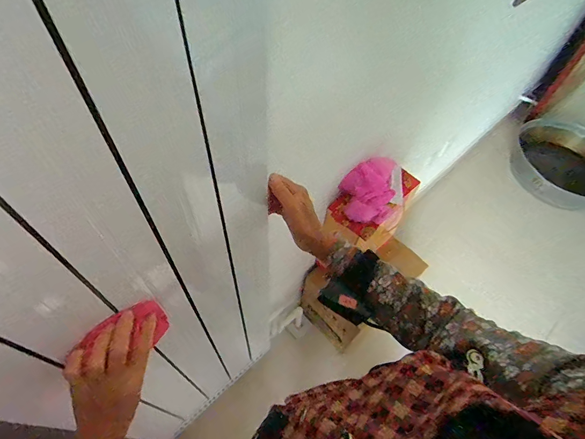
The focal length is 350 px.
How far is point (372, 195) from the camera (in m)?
0.91
